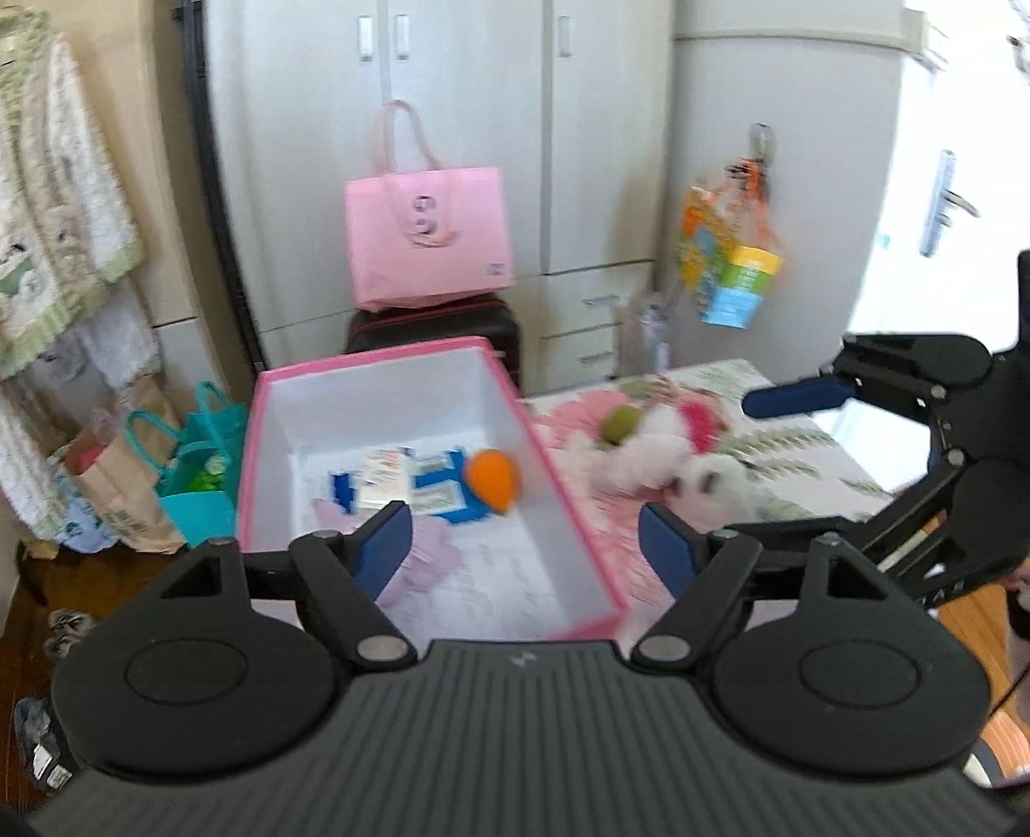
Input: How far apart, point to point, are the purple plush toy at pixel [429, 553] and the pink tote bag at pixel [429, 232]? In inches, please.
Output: approx 28.4 inches
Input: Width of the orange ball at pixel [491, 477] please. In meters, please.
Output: Close to 0.053 meters.
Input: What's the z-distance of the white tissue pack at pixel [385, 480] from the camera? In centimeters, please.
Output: It's 37.3 centimeters away.
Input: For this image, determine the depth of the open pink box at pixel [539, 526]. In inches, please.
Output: It's 14.0 inches away.
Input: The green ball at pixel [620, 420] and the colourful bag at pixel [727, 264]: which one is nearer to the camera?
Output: The green ball is closest.
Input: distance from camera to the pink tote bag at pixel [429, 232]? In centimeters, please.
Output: The camera is 90.0 centimeters from the pink tote bag at pixel [429, 232].
